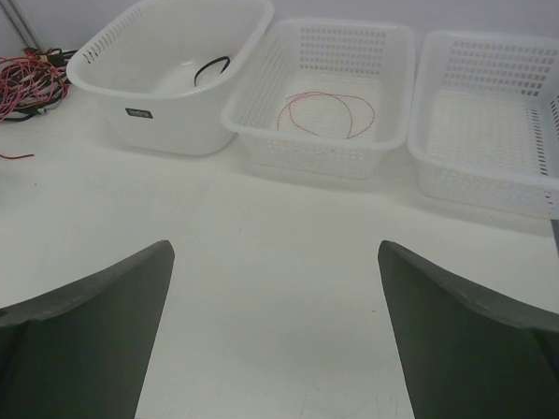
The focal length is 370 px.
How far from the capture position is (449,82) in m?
0.686

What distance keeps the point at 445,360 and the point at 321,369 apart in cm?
34.1

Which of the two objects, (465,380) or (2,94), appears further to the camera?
(2,94)

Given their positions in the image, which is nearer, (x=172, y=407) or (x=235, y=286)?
(x=172, y=407)

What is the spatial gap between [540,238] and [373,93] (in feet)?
1.241

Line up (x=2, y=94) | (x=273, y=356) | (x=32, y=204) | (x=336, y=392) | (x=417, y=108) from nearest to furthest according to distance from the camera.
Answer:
(x=336, y=392) → (x=273, y=356) → (x=417, y=108) → (x=32, y=204) → (x=2, y=94)

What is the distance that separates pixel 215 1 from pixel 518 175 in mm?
621

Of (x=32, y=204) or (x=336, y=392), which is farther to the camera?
(x=32, y=204)

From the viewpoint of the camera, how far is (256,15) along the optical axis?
2.272 ft

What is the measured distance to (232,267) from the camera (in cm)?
49.2

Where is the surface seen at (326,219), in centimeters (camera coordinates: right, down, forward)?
(6.8, 1.4, 53.1)

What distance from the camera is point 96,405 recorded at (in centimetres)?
8.9

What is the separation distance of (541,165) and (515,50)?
0.214 meters

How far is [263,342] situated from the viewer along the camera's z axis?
1.396 ft

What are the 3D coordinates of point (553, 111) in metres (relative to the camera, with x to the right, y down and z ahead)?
(0.466, -0.166, 0.617)

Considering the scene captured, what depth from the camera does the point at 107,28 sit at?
645 mm

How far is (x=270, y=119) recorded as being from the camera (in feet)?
2.193

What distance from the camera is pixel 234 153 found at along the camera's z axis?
2.072 feet

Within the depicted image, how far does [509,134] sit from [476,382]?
0.655 metres

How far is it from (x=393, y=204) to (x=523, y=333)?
493 mm

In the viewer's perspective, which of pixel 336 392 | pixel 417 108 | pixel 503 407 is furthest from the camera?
pixel 417 108

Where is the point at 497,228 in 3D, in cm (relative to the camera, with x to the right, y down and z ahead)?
(30.1, 2.6, 50.2)

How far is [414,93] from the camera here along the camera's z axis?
1.772ft
